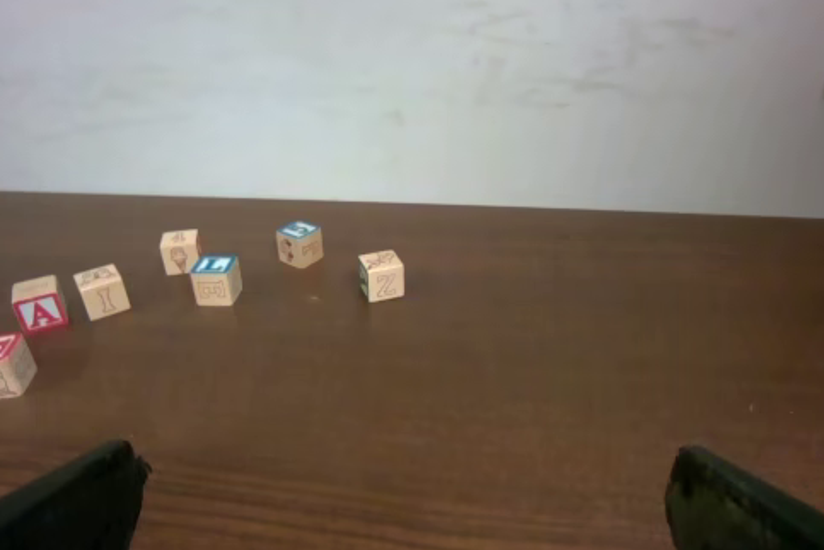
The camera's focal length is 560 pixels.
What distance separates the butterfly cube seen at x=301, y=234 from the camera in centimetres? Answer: approx. 49.2 centimetres
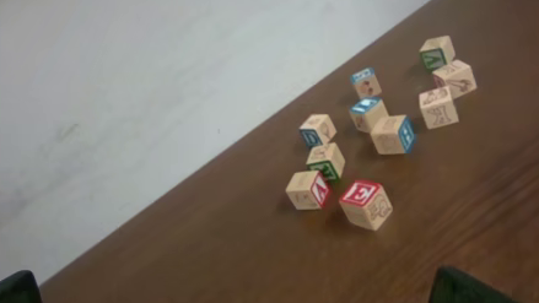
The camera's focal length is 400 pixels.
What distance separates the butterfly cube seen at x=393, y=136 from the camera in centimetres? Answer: approx. 41.0 centimetres
